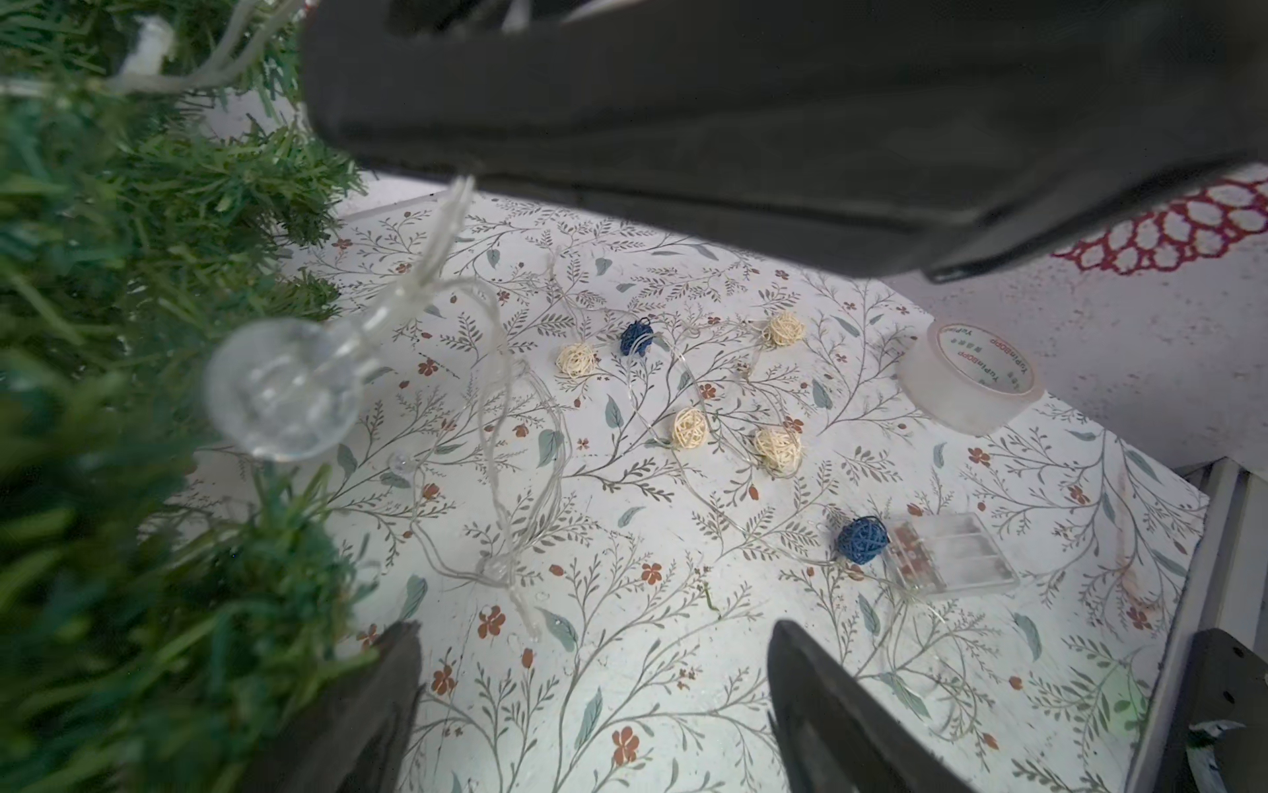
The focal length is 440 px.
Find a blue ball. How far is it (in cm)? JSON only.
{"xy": [865, 538], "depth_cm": 29.3}
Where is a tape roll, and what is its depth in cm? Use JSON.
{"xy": [948, 381], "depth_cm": 38.1}
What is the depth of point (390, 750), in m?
0.080
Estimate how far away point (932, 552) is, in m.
0.303
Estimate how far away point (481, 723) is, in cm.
23.4
